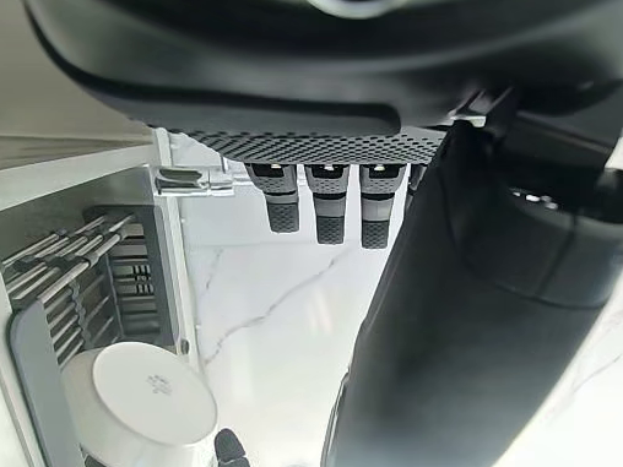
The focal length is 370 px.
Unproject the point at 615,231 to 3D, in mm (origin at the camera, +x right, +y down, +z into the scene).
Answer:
(43, 0, 48)

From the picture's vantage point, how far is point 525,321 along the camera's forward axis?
57 millimetres

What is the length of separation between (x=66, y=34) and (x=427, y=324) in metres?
0.070

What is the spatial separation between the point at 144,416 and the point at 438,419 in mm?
388

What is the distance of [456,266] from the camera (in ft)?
0.191

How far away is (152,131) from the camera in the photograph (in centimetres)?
52.0

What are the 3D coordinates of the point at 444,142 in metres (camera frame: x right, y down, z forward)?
(0.024, -0.016, 0.064)

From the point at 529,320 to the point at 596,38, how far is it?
0.135 ft

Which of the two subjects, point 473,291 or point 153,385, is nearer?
point 473,291

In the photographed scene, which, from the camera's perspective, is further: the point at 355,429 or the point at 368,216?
the point at 368,216

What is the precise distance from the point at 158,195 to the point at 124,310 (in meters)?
0.166

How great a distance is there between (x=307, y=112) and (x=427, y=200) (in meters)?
0.025

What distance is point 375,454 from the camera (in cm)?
8.2

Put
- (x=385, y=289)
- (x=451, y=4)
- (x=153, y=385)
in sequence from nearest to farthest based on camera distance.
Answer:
(x=451, y=4) → (x=385, y=289) → (x=153, y=385)

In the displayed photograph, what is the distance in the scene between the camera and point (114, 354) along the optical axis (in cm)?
42.5

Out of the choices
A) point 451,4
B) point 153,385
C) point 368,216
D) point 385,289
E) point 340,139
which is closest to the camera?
point 451,4

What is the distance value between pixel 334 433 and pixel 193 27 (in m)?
0.094

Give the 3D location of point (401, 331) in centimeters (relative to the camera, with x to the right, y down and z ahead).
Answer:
(1.7, 1.8, 6.8)

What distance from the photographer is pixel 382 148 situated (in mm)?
106

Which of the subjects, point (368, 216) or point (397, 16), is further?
point (368, 216)

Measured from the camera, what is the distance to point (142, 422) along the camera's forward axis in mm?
375

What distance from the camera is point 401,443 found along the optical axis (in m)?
0.077

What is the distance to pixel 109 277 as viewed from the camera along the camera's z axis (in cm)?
52.6
